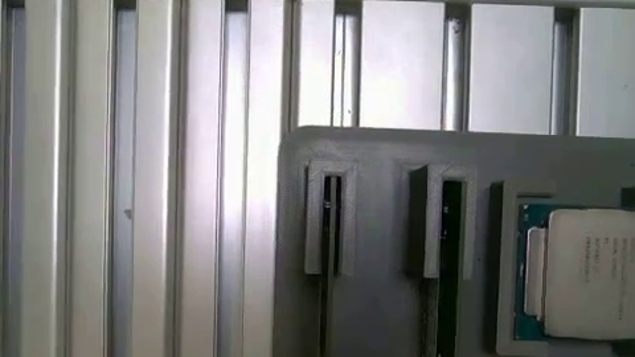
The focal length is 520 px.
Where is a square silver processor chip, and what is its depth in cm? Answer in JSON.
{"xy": [605, 253], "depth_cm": 16.9}
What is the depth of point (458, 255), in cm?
15.6
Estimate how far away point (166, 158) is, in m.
0.19
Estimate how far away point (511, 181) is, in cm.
17.5
